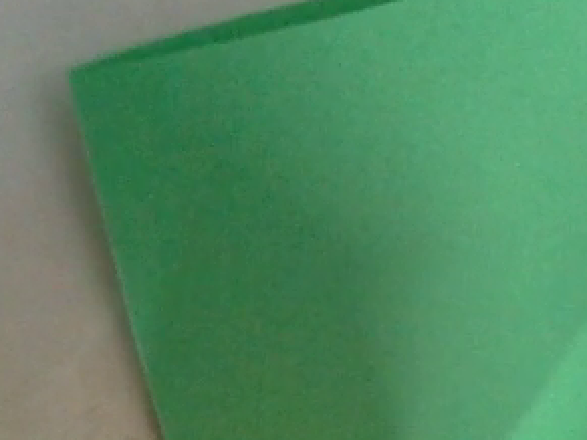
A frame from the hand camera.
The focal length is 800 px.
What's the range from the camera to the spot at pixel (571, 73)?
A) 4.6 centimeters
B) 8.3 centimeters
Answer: B) 8.3 centimeters
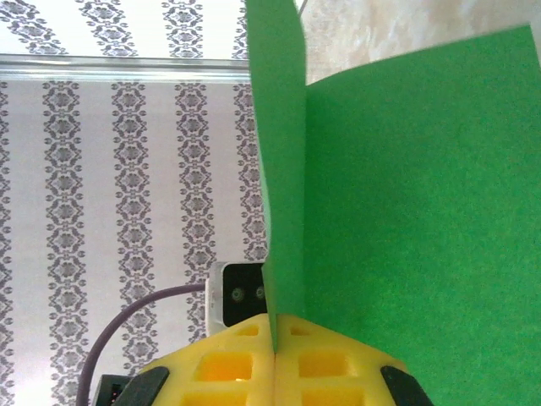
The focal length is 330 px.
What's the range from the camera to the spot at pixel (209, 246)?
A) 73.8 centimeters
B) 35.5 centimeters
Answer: A) 73.8 centimeters
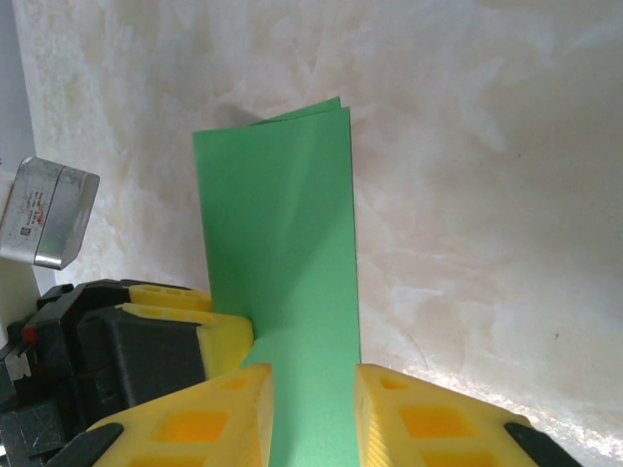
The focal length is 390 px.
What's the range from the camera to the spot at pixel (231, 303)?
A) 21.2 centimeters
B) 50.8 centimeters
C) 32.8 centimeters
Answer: A) 21.2 centimeters
